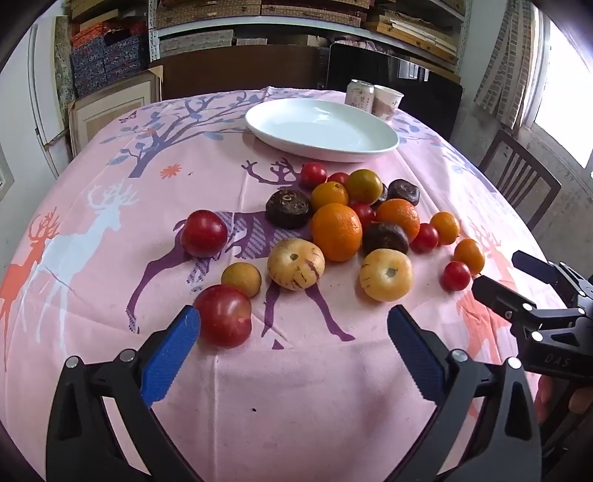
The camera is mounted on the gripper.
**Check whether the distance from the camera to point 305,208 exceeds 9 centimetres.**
Yes

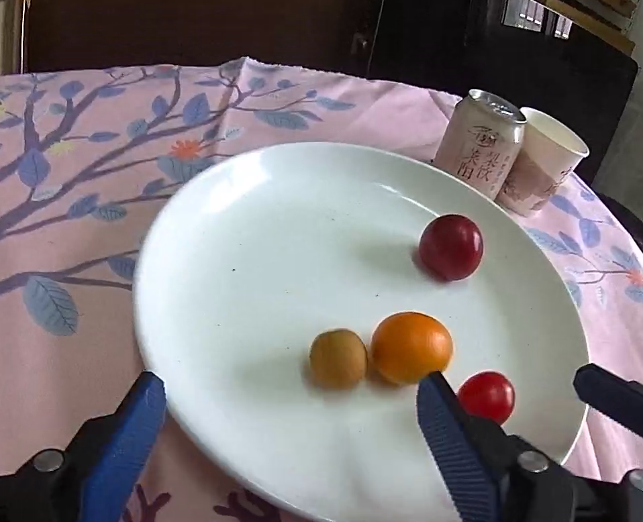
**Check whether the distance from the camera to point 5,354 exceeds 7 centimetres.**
Yes

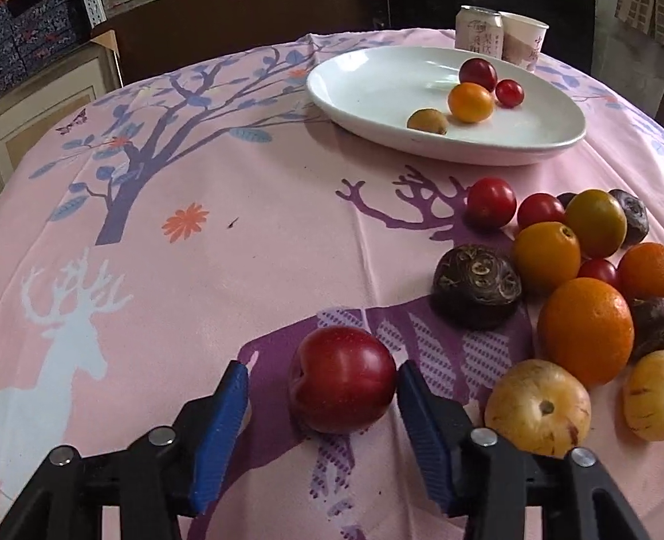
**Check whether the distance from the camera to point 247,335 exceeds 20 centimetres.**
No

